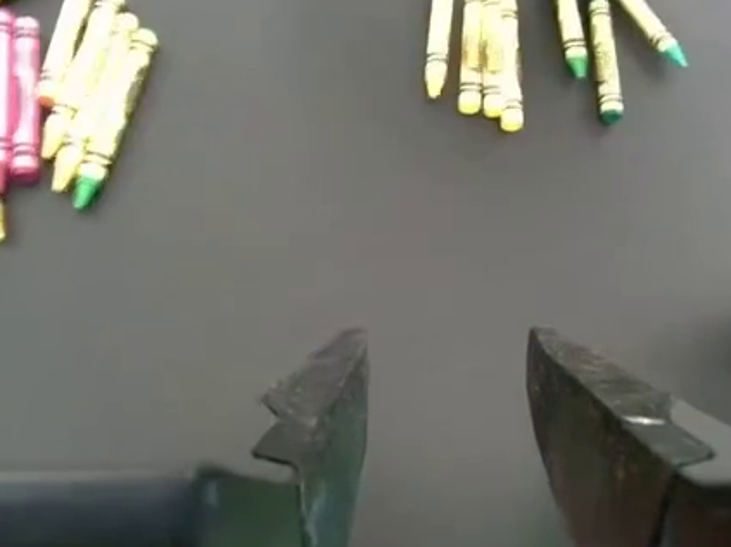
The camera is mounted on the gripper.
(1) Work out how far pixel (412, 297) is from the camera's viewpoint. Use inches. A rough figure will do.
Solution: 9
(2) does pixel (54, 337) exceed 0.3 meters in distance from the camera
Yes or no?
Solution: no
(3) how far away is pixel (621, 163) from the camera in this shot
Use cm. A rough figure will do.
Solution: 27
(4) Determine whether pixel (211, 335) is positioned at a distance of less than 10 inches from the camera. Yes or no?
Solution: yes
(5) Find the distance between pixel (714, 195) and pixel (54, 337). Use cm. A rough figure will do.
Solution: 30
